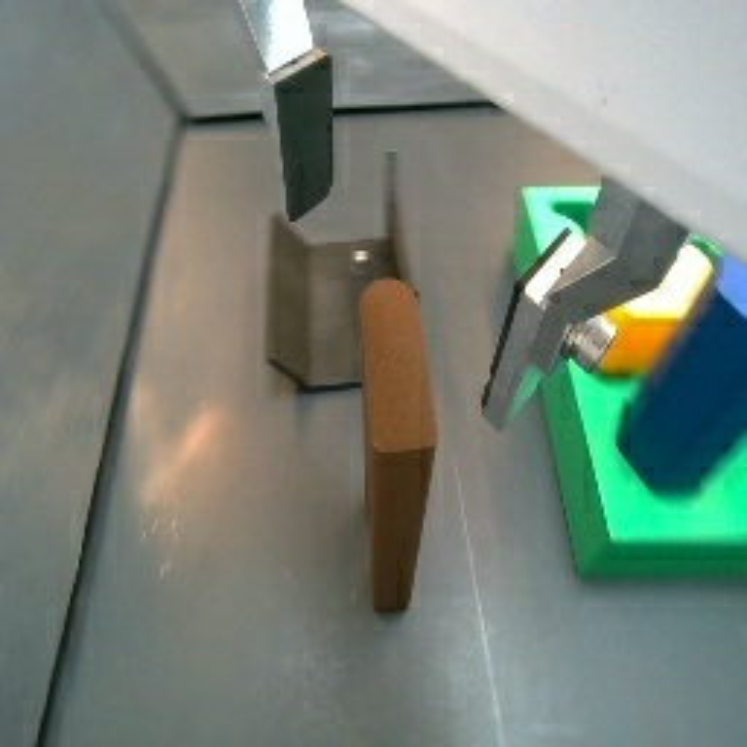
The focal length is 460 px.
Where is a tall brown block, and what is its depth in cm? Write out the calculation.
Location: (398, 401)
Edges: (367, 447), (434, 444)
Size in the image = √((434 - 367)² + (447 - 444)²) = 67 px
Physical size ≈ 2.3 cm
Depth = focal length × physical size / size in the image = 460 × 2.3 / 67 = 15.8 cm
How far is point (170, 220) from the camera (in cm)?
44.6
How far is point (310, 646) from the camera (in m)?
0.272
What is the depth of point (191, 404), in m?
0.350
